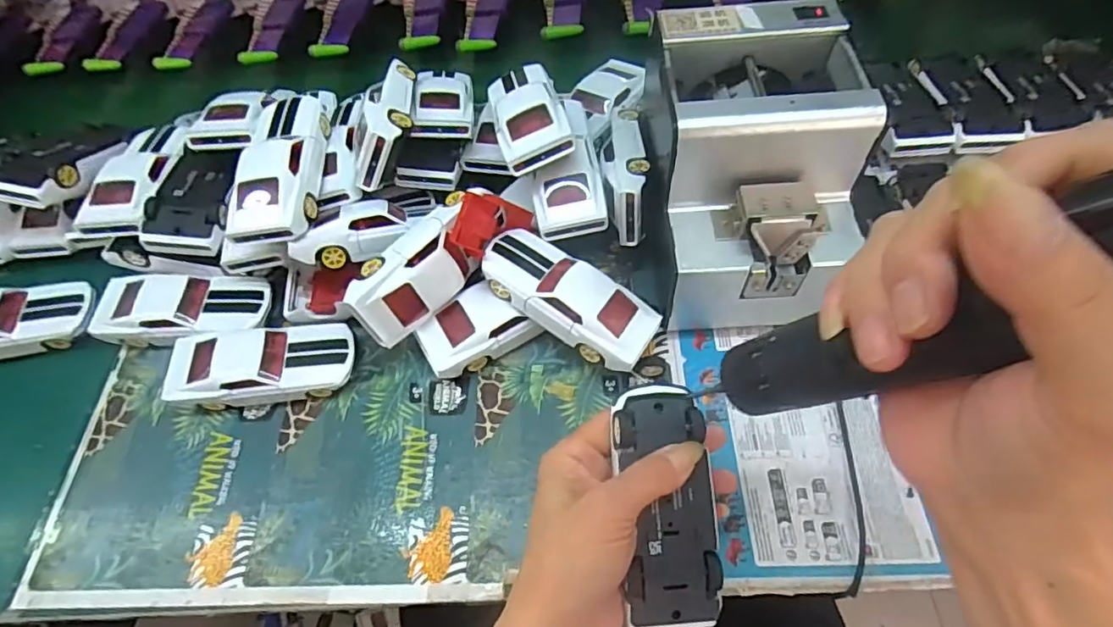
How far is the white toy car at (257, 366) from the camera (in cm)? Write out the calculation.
Endpoints: (165, 374), (355, 359)
Physical span ≈ 13.8 cm
Apparent span = √((355 − 165)² + (374 − 359)²) = 191 px
Focal length ≈ 560 px
Depth = focal length × physical span / apparent span = 560 × 13.8 / 191 = 40.5 cm
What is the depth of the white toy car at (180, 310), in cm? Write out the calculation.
Endpoints: (95, 309), (270, 309)
Physical span ≈ 13.5 cm
Apparent span = 270 − 95 = 175 px
Depth = focal length × physical span / apparent span = 560 × 13.5 / 175 = 43.2 cm
